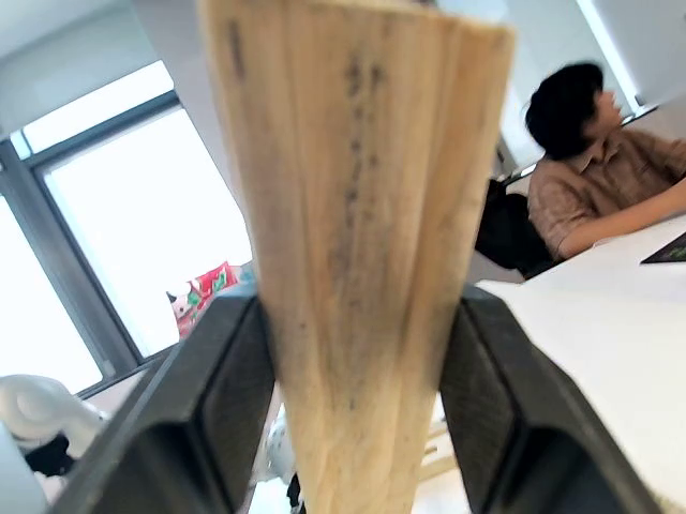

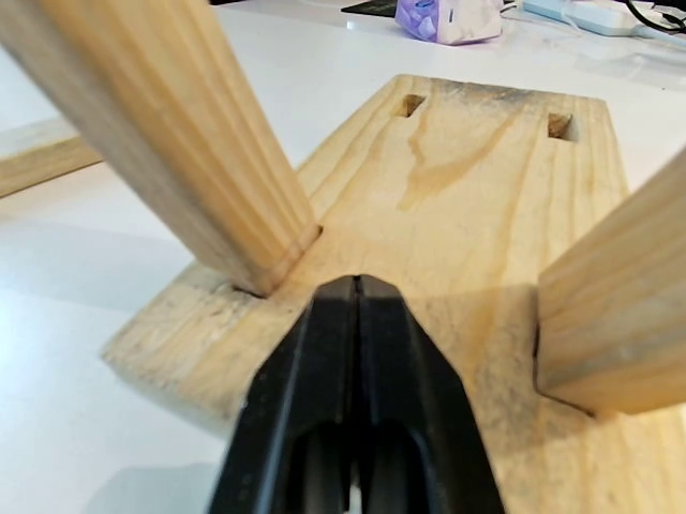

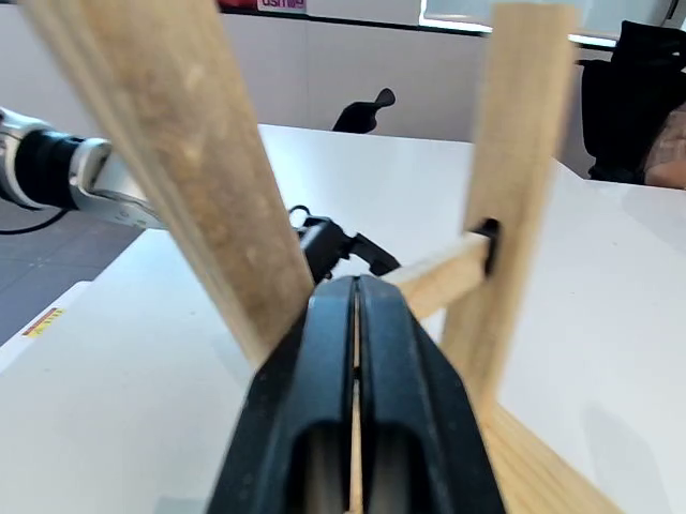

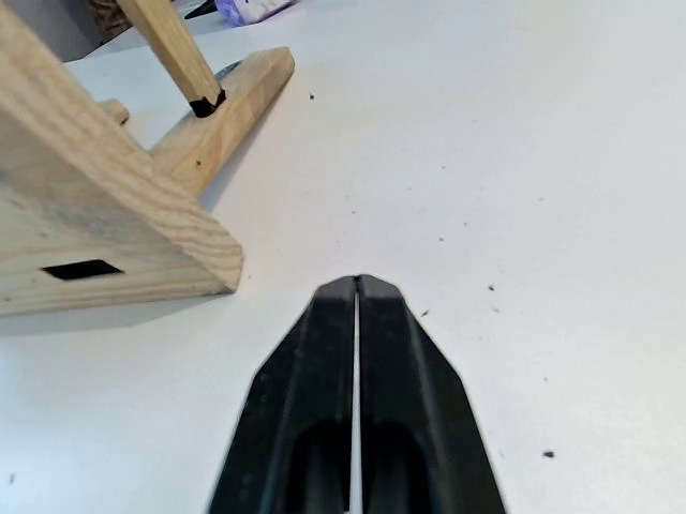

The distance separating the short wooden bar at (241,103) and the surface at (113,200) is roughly 152 mm.
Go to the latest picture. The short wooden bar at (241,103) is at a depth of 225 mm.
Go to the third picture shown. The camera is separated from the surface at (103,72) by 77 mm.
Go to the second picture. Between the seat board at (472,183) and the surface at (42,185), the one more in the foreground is the seat board at (472,183).
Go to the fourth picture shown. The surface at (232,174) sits 217 mm from the camera.
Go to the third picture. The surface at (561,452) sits 216 mm from the camera.
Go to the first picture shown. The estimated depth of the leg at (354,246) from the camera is 63 mm.
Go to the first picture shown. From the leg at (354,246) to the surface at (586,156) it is 1181 mm.
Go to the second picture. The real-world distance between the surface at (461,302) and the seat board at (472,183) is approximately 66 mm.
